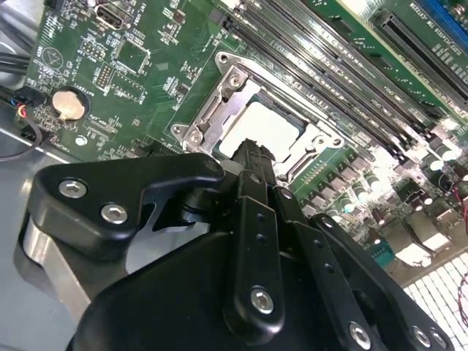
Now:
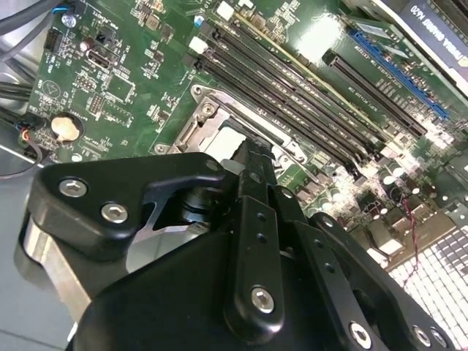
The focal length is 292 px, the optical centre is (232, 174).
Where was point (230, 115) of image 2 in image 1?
[261, 89]
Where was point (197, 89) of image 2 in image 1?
[223, 58]
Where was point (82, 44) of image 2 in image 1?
[90, 0]
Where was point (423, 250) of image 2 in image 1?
out of view
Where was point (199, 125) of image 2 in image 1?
[224, 100]
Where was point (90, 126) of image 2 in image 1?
[97, 103]
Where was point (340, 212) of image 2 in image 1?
[376, 203]
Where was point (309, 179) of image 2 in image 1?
[345, 165]
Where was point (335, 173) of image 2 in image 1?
[373, 158]
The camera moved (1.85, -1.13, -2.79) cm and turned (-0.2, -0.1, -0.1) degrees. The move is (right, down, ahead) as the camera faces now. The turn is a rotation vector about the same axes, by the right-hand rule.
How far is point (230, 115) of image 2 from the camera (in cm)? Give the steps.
Same point in image 1: (261, 89)
Lens distortion: small
Corrected for the turn = (261, 89) rotated by (0.2, 0.1, 0.1) degrees = (262, 88)
Parallax in x = 262 - 230 = 32 px
Pixels from centre = 262 - 232 = 30 px
Depth = (focal length * move right - pixels from centre * move ahead) / parallax = (292 * 1.85 - 30 * (-2.79)) / 32 = (540.2 - (-83.7)) / 32 = 623.9 / 32 = 19.5 cm
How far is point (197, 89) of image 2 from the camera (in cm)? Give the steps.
Same point in image 1: (223, 58)
Lens distortion: small
Corrected for the turn = (223, 58) rotated by (0.2, 0.1, 0.1) degrees = (224, 57)
Parallax in y = 57 - 89 = -32 px
Pixels from centre = 57 - 174 = -117 px
Depth = (focal length * move down - pixels from centre * move ahead) / parallax = (292 * (-1.13) - (-117) * (-2.79)) / (-32) = (-329.96 - 326.43) / (-32) = -656.39 / (-32) = 20.5 cm
